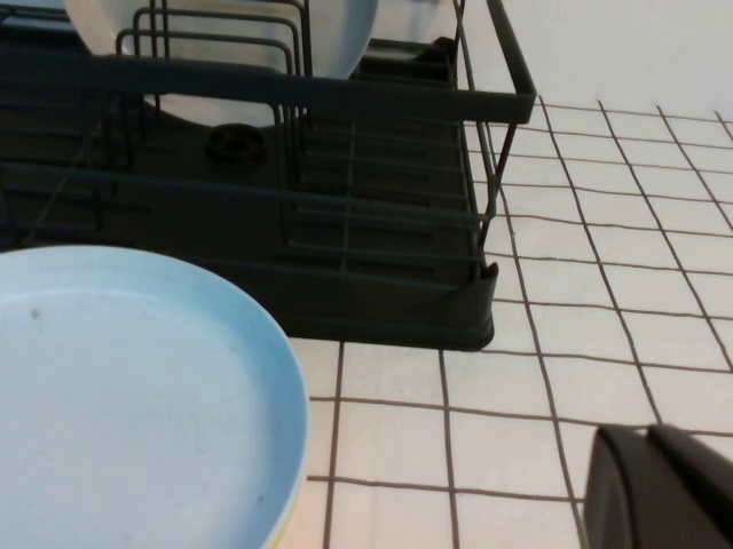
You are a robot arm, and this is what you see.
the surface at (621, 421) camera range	32 cm
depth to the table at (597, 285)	38 cm
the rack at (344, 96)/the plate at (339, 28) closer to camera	the rack
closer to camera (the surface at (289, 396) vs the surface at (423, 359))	the surface at (289, 396)
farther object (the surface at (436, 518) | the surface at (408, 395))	the surface at (408, 395)
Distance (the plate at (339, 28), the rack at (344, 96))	21 cm
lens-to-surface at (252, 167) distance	42 cm
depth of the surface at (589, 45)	54 cm
